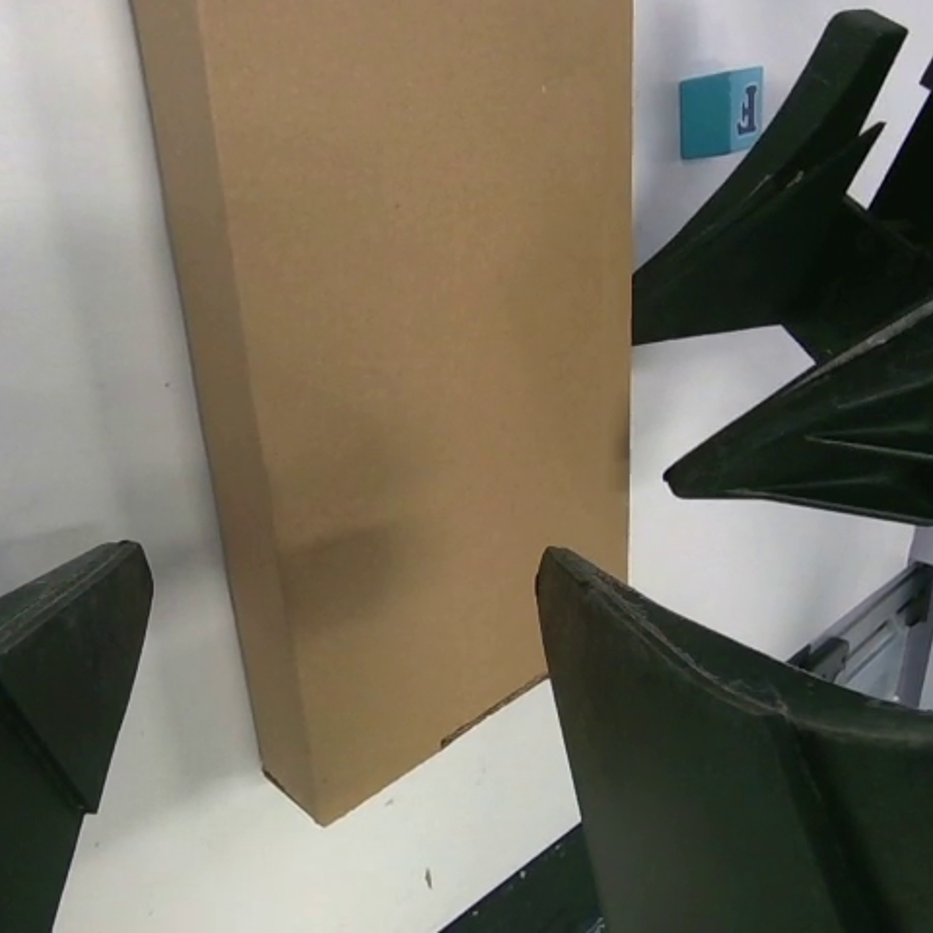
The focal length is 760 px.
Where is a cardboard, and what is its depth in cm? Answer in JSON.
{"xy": [397, 175], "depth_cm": 16.3}
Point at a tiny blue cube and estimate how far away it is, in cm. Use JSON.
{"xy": [720, 105], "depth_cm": 28.2}
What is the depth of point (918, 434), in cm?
20.4
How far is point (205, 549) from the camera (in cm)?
18.9
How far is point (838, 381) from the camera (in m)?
0.198
